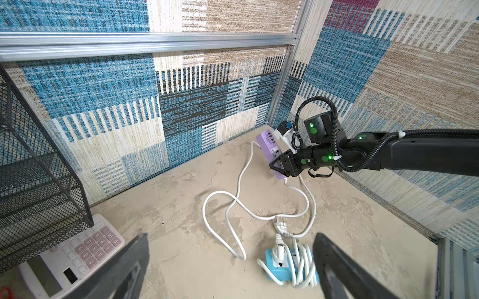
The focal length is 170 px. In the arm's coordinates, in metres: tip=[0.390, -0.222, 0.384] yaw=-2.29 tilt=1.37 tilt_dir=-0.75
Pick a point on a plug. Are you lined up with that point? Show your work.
Plug: at (281, 227)
Going straight down, the gripper lands: below the picture
Gap right in the picture ≈ 0.180 m
Gap up in the picture ≈ 0.186 m
Picture right, in the arm's axes = (cos(yaw), sin(yaw)) = (cos(-2.29), sin(-2.29)) = (-0.659, -0.752)
Picture up, in the arm's axes = (-sin(yaw), cos(yaw)) = (0.752, -0.659)
Move = gap right × picture right + gap up × picture up = 0.180 × (-0.659, -0.752) + 0.186 × (0.752, -0.659) = (0.021, -0.258) m
New position = tip + move = (0.390, -0.222) + (0.021, -0.258) = (0.411, -0.480) m
Length of the move = √(0.021² + (-0.258)²) = 0.259 m
Lined up (within 0.02 m)? 0.259 ≥ 0.02, so no
